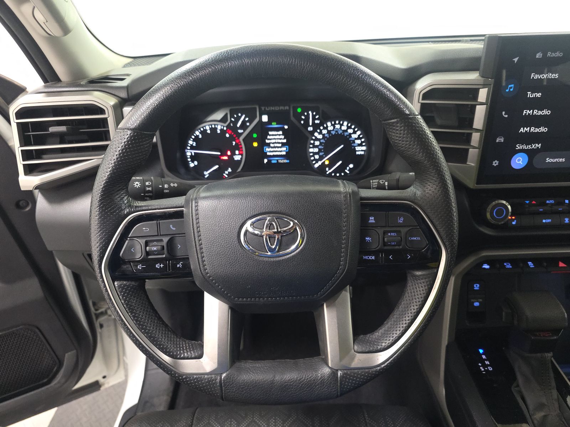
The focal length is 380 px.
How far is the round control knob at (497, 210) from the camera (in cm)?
53.5
